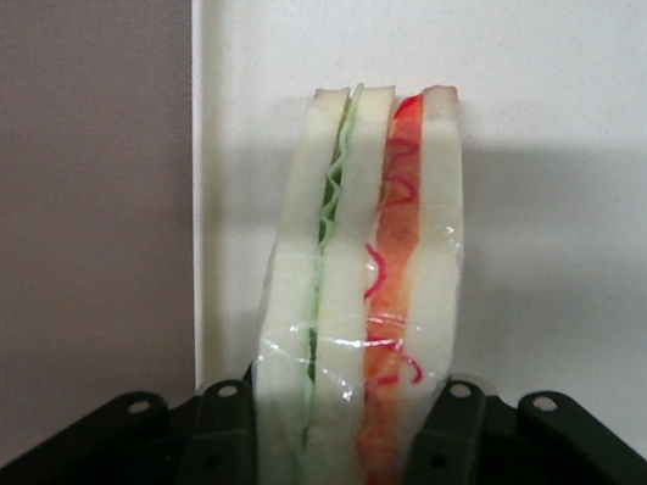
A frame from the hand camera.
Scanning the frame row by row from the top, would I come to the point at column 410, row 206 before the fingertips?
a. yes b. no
a

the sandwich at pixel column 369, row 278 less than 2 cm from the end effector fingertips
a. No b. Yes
a

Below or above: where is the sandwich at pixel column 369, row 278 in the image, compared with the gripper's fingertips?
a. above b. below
a

